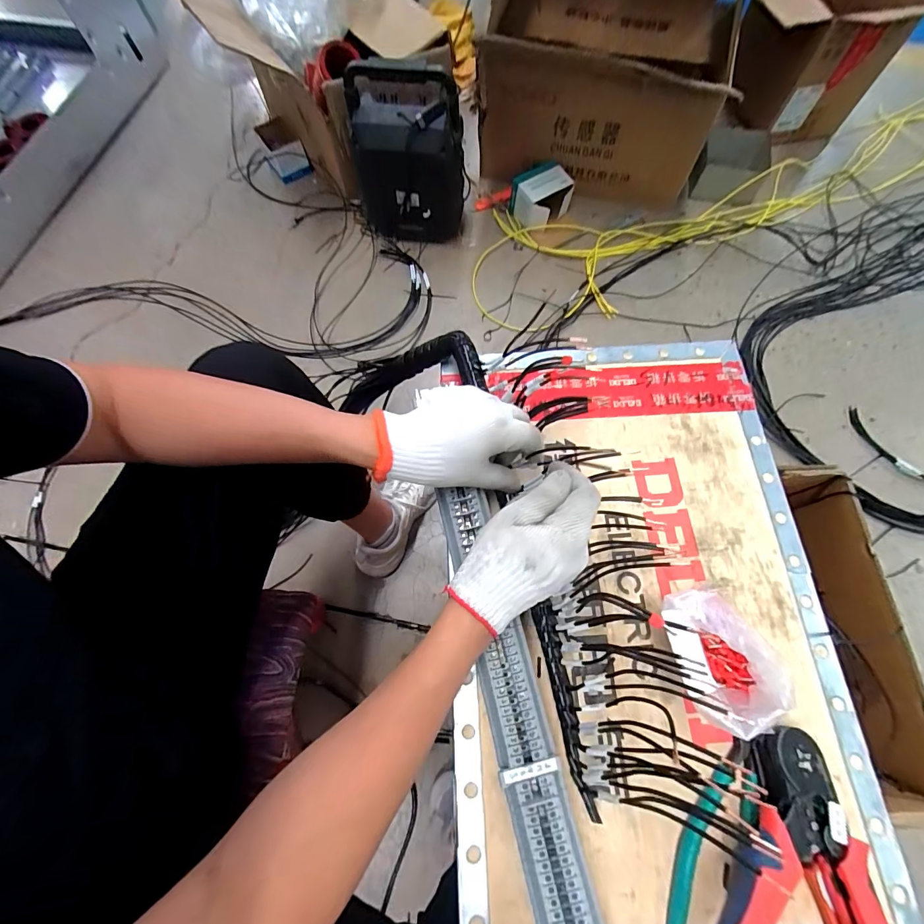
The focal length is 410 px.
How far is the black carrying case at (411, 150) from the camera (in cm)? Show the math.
Opposite edges: (400, 60), (422, 243)
Real size: about 41.3 cm
Apparent size = sqrt((422 - 400)^2 + (243 - 60)^2) = 184 px
Distance from the camera = focal length * real size / apparent size = 410 * 41.3 / 184 = 92.0 cm
